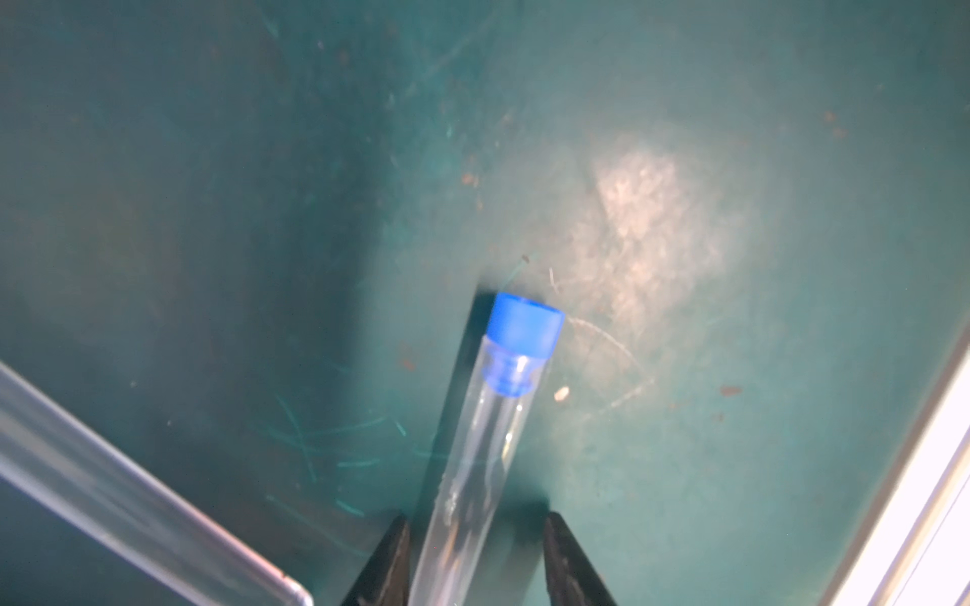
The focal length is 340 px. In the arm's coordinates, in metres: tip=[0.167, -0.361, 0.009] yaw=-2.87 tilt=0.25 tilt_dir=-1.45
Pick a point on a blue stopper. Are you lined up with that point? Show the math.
Blue stopper: at (523, 322)
Spot straight below the gripper: (480, 509)
Error right in the picture ≈ 0.010 m
Error up in the picture ≈ 0.052 m
Picture right, in the arm's axes = (cos(yaw), sin(yaw)) = (cos(-2.87), sin(-2.87)) = (-0.963, -0.268)
Picture up, in the arm's axes = (-sin(yaw), cos(yaw)) = (0.268, -0.963)
Move = error right × picture right + error up × picture up = 0.010 × (-0.963, -0.268) + 0.052 × (0.268, -0.963) = (0.004, -0.053) m
Goal = tip + move = (0.167, -0.361) + (0.004, -0.053) = (0.171, -0.414) m
Distance to move = √(0.004² + (-0.053)²) = 0.053 m
Lined up (within 0.02 m)? 0.053 ≥ 0.02, so no
